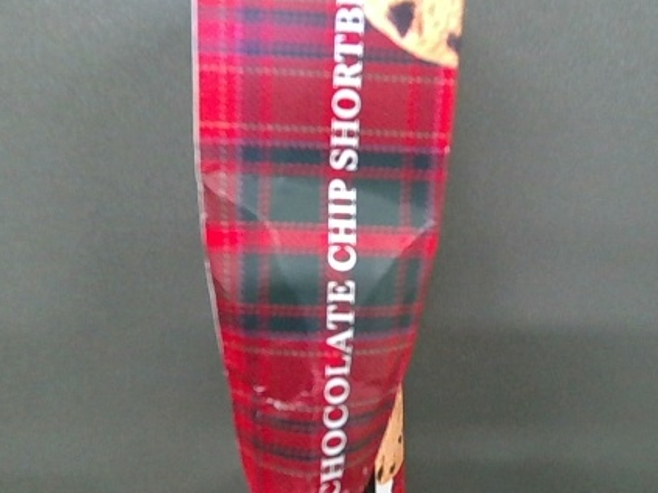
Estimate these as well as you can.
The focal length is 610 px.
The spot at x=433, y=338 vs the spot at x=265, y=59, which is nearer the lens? the spot at x=265, y=59
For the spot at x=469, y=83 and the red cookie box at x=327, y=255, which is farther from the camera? the spot at x=469, y=83
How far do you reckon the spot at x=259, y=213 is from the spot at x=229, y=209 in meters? approx. 0.004 m
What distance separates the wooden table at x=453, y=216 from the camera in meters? not found
